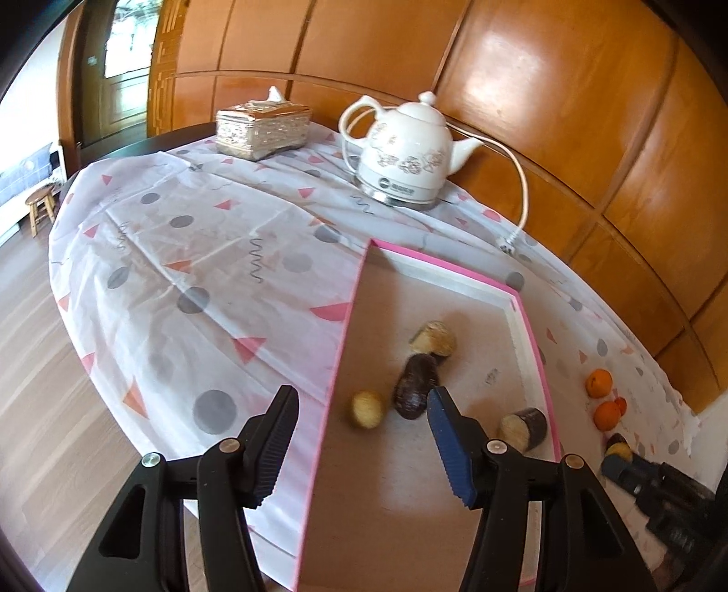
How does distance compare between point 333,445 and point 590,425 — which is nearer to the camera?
point 333,445

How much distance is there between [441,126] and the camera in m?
0.349

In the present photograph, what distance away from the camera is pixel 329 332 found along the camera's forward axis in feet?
0.741

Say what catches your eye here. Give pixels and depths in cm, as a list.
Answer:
- white kettle [405, 155]: 36.0 cm
- small tan fruit [366, 409]: 16.5 cm
- dark oblong fruit [415, 386]: 16.9 cm
- tissue box [262, 130]: 39.4 cm
- pink-rimmed tray [470, 372]: 23.4 cm

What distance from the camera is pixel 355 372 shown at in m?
0.204

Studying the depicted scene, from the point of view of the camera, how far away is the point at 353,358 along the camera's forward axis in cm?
21.1

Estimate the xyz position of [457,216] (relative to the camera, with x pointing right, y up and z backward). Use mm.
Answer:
(173, 181, -462)

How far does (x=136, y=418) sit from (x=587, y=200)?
696 millimetres

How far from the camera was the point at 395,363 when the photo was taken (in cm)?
21.9

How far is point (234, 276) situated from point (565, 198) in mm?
555

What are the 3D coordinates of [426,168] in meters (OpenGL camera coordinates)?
(0.098, 0.224, -0.372)

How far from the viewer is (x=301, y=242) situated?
29.7 centimetres

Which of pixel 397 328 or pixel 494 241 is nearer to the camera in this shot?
pixel 397 328

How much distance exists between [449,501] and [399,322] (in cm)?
15.6

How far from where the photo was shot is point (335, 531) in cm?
12.8

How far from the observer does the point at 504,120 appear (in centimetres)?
36.8

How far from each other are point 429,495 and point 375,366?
0.344ft

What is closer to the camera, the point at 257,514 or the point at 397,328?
the point at 257,514
